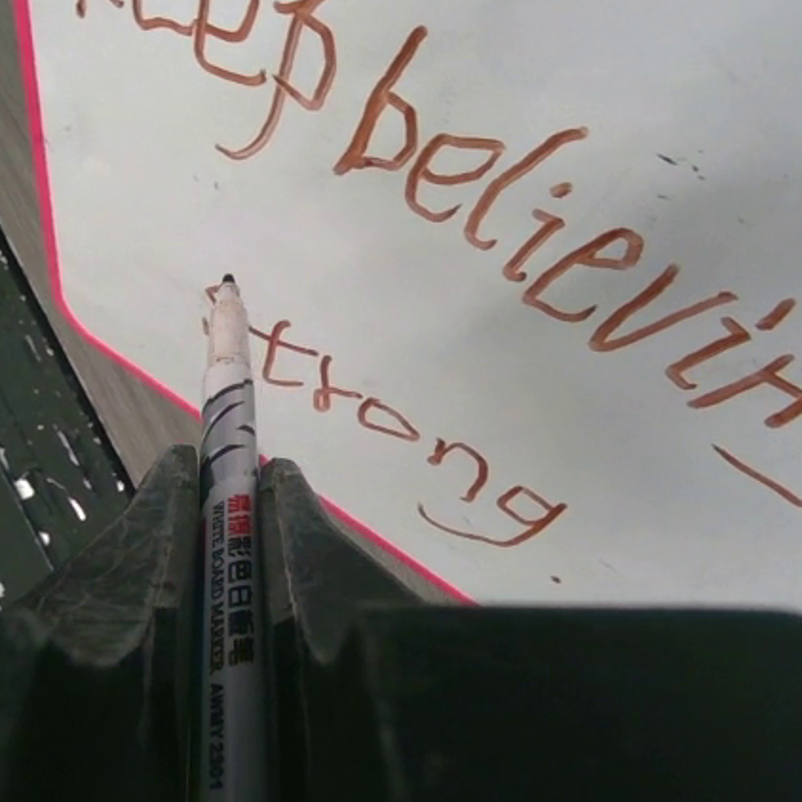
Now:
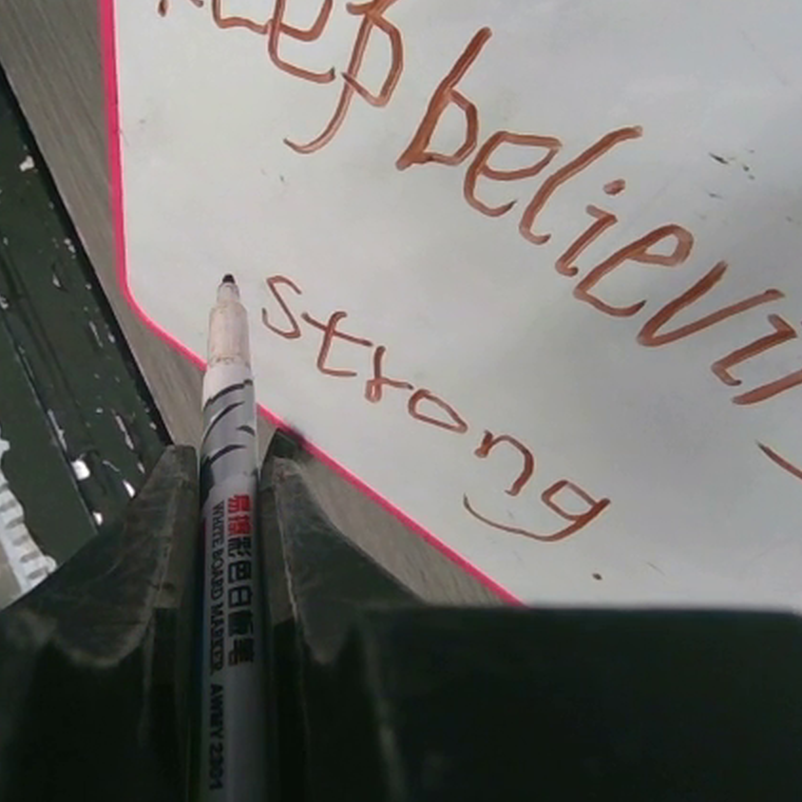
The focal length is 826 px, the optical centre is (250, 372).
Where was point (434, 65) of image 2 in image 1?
[369, 66]
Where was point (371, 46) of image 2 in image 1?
[302, 47]
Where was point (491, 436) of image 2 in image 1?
[443, 443]
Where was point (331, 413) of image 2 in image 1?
[280, 423]
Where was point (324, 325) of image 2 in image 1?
[267, 335]
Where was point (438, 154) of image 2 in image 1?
[377, 159]
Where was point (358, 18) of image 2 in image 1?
[287, 17]
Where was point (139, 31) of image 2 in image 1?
[58, 33]
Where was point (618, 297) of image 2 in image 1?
[568, 302]
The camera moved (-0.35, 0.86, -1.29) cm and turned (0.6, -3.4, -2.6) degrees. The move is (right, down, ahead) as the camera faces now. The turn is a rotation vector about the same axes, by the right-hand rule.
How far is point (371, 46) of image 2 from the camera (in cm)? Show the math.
Same point in image 1: (302, 47)
Lens distortion: small
Corrected for the turn = (302, 47) rotated by (-0.6, 3.4, 2.6) degrees = (366, 59)
Parallax in y = 59 − 46 = 13 px
Pixels from centre = 59 − 372 = -313 px
Depth = (focal length × move down − pixels from centre × move ahead) / parallax = (826 × 0.86 − (-313) × (-1.29)) / 13 = (710.36 − 403.77) / 13 = 306.59 / 13 = 23.6 cm
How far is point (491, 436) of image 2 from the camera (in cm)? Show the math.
Same point in image 1: (443, 443)
Lens distortion: small
Corrected for the turn = (443, 443) rotated by (-0.6, 3.4, 2.6) degrees = (492, 463)
Parallax in y = 463 − 436 = 27 px
Pixels from centre = 463 − 372 = 91 px
Depth = (focal length × move down − pixels from centre × move ahead) / parallax = (826 × 0.86 − 91 × (-1.29)) / 27 = (710.36 − (-117.39)) / 27 = 827.75 / 27 = 30.7 cm
